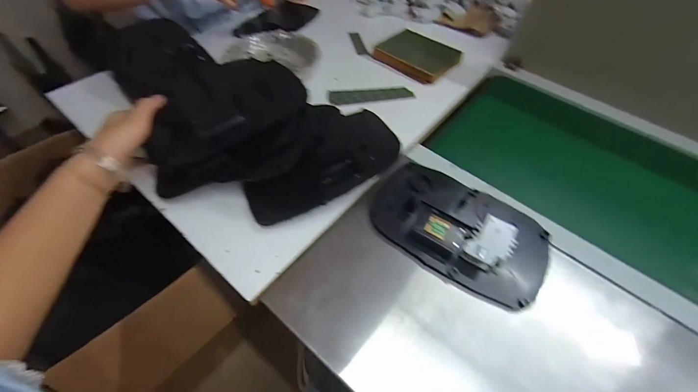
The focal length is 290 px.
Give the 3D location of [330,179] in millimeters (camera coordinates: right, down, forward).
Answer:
(-27, -24, 413)

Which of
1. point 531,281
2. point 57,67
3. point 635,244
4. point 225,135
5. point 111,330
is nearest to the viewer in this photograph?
point 531,281

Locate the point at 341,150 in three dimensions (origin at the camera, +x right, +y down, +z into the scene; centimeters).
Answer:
(-1.1, -6.7, 43.5)

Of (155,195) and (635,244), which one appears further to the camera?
(635,244)

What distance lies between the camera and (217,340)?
3.073ft

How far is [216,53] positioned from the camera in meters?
0.599

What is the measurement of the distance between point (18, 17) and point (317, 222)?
1622mm

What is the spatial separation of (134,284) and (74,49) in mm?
1099

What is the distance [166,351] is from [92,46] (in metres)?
1.248

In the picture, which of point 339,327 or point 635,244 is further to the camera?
point 635,244

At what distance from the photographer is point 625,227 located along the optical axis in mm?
560

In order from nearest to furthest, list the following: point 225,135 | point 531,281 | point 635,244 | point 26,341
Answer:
point 26,341
point 531,281
point 225,135
point 635,244

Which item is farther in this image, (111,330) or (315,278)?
(111,330)

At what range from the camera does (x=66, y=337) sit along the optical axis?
0.579 meters

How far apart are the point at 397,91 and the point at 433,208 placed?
294 millimetres

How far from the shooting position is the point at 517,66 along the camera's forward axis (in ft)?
2.067

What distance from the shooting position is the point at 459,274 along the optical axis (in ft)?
1.175

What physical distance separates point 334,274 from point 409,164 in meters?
0.206

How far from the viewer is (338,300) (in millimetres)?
347

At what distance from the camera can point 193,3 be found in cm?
72.5

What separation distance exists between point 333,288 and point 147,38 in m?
0.564

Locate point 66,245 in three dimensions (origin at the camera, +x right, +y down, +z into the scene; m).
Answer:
(-0.276, 0.049, 0.288)

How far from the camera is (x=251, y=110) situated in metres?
0.404
